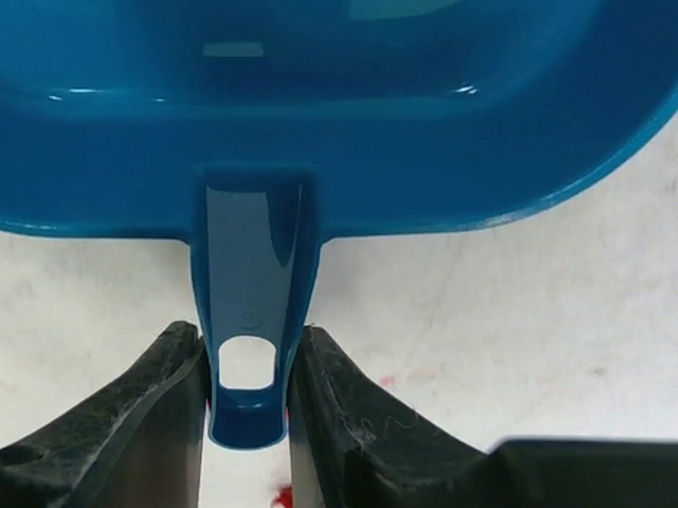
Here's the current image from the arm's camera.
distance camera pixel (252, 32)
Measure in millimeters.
101 mm
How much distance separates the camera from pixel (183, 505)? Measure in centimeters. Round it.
10 cm
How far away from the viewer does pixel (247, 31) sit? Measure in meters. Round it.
0.10 m
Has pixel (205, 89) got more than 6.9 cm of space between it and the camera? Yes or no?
yes
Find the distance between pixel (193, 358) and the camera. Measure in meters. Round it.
0.12 m
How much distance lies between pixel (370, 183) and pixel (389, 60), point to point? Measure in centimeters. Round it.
2 cm
